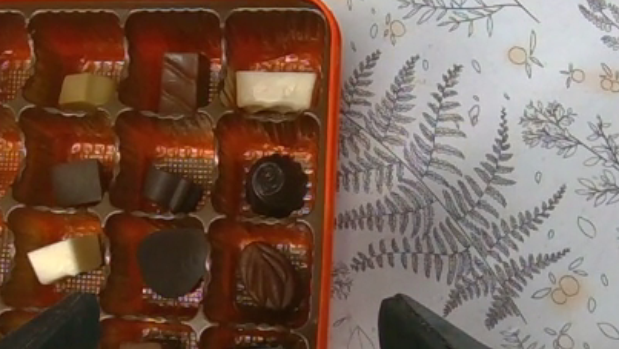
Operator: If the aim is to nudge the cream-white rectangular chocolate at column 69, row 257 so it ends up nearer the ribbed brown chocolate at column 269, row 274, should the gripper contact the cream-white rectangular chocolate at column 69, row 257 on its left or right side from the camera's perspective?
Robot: Left
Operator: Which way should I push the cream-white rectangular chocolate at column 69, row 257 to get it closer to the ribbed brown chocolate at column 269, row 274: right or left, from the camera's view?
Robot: Right
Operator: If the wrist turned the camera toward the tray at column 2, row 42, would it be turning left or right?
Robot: Left
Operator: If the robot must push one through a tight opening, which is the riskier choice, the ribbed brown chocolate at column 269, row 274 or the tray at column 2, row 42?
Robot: The tray
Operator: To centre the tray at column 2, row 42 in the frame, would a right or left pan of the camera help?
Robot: Left
